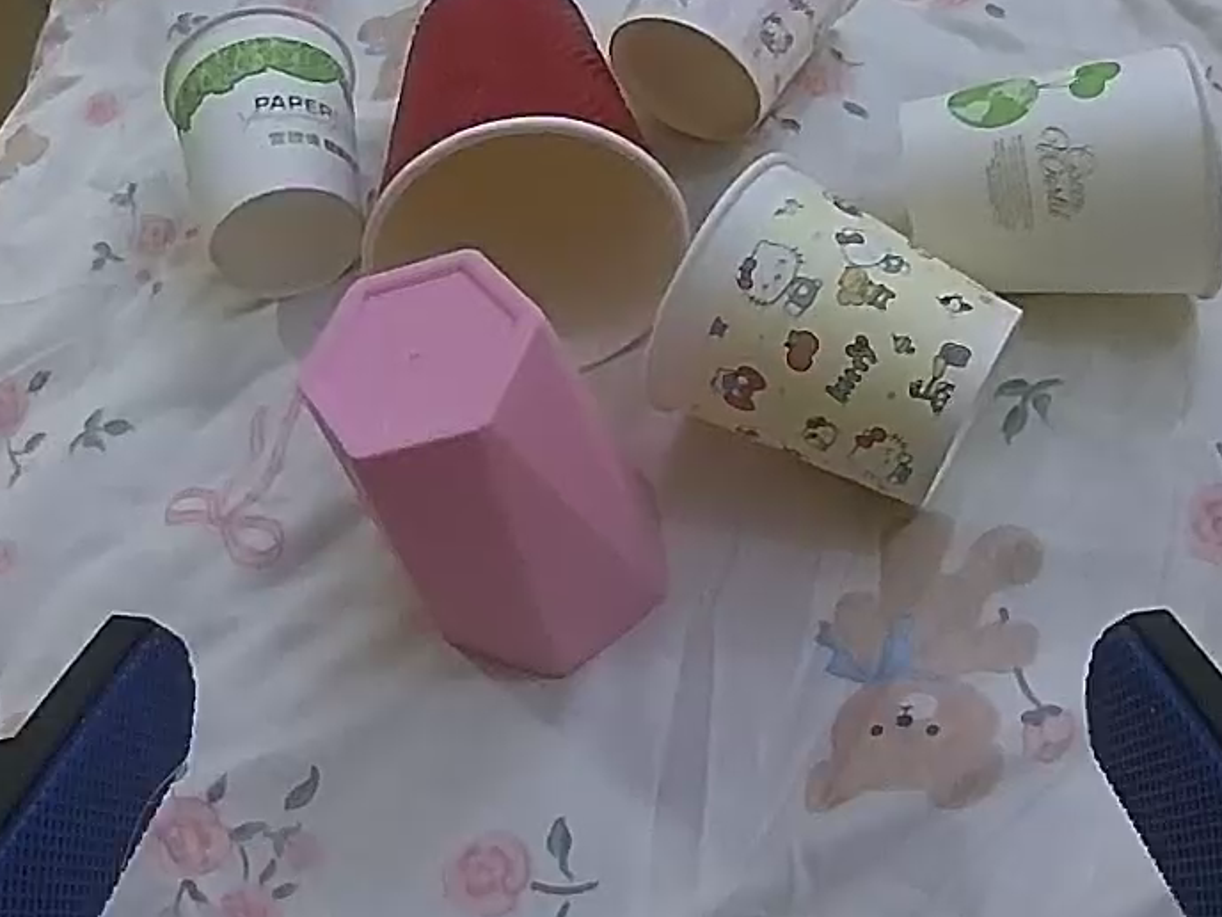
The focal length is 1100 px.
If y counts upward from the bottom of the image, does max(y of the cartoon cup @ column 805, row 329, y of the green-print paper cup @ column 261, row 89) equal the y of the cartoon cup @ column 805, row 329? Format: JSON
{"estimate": "no"}
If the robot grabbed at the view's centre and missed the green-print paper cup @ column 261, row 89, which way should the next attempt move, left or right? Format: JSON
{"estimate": "left"}
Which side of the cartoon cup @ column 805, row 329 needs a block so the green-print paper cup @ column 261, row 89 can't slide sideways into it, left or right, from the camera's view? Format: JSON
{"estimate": "left"}
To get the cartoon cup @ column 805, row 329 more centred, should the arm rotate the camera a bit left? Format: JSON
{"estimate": "no"}
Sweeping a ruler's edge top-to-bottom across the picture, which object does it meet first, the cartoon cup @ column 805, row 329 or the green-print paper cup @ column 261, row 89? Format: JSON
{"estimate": "the green-print paper cup"}
